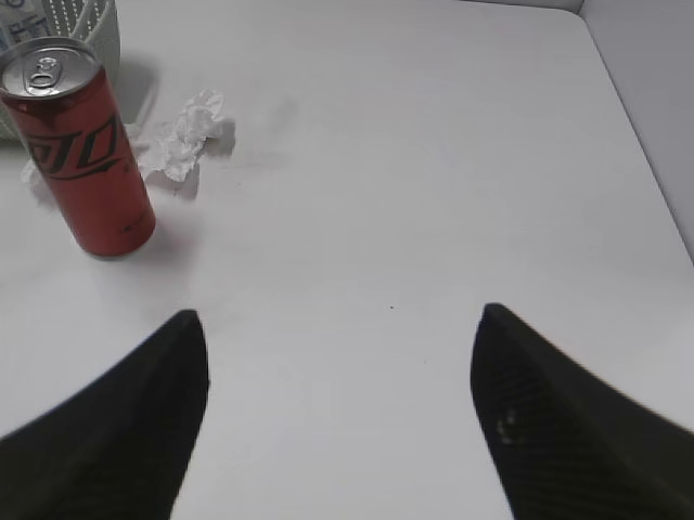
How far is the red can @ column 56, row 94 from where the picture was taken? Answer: about 27.5 centimeters
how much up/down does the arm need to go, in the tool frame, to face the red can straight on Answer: up 2.8 centimeters
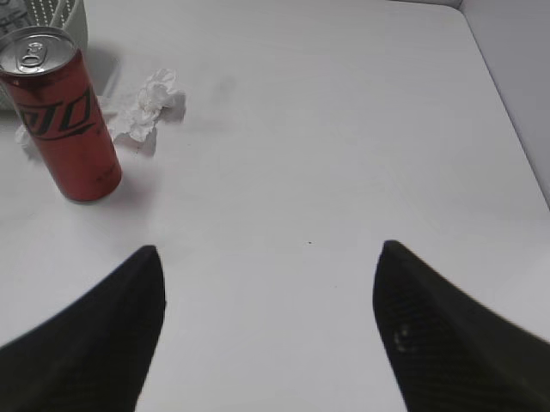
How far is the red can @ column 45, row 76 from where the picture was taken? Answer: about 27.4 centimeters
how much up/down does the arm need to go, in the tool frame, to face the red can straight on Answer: up 2.7 centimeters
